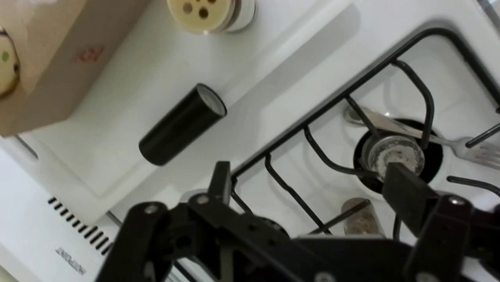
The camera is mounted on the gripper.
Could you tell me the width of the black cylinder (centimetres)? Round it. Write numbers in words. Four centimetres
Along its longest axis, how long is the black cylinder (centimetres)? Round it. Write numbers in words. Ten centimetres
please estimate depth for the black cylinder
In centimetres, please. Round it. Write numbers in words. Twenty-seven centimetres
